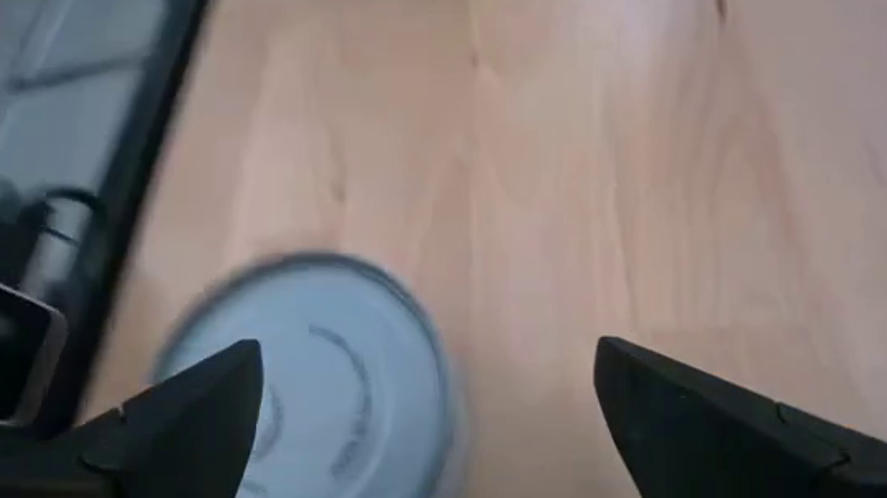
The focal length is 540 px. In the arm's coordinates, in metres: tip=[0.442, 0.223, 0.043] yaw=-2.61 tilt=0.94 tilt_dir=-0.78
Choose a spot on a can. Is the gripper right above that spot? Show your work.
Can: at (322, 408)
Where the gripper would land: (456, 385)
Gap right in the image ~ -0.033 m
Gap up in the image ~ -0.003 m
Image right, in the arm's axes = (cos(yaw), sin(yaw)) = (cos(-2.61), sin(-2.61)) = (-0.862, -0.507)
Image up, in the arm's axes = (-sin(yaw), cos(yaw)) = (0.507, -0.862)
Move = gap right * image right + gap up * image up = -0.033 * (-0.862, -0.507) + (-0.003) * (0.507, -0.862) = (0.027, 0.019) m
Target = tip + move = (0.442, 0.223) + (0.027, 0.019) = (0.469, 0.242) m
Distance to move = sqrt(0.027**2 + 0.019**2) = 0.033 m
Lined up (within 0.02 m)? 0.033 >= 0.02, so no
